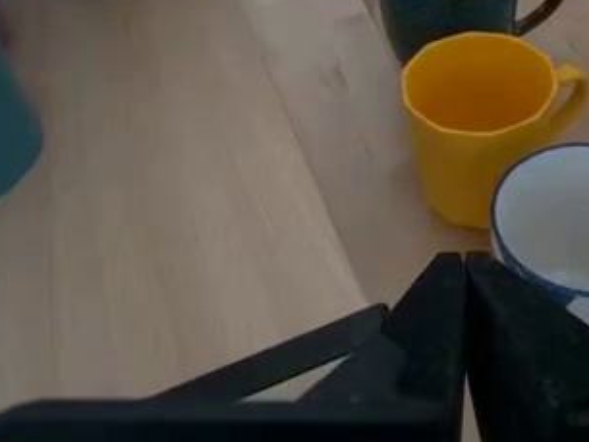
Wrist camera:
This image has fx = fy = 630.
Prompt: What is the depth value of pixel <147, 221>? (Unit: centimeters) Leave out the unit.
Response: 25.5

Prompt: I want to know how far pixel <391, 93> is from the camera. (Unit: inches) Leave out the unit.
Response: 19.3

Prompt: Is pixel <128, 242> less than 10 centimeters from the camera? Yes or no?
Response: No.

